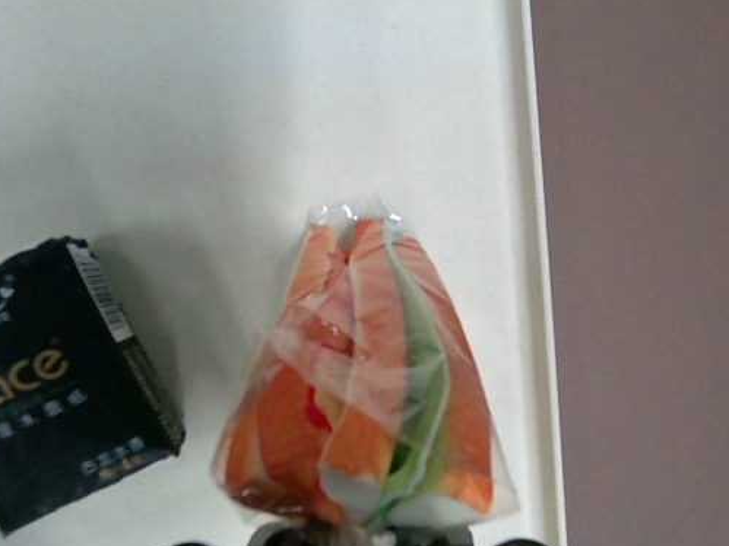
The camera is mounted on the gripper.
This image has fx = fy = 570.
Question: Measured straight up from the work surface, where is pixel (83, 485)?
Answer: Roughly 0.029 metres.

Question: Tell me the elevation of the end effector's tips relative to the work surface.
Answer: Roughly 0.058 metres.

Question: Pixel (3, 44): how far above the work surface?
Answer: Roughly 0.000 metres.

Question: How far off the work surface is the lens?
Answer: Roughly 0.207 metres.

